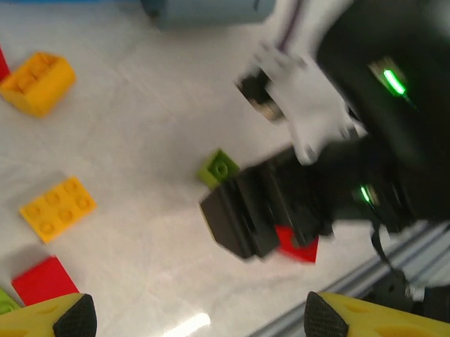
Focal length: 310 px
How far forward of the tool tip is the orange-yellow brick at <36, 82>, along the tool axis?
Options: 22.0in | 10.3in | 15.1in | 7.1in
7.1in

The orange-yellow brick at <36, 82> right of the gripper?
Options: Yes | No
No

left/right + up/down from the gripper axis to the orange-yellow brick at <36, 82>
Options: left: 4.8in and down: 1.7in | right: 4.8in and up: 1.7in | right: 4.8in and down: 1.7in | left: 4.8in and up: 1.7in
left: 4.8in and up: 1.7in

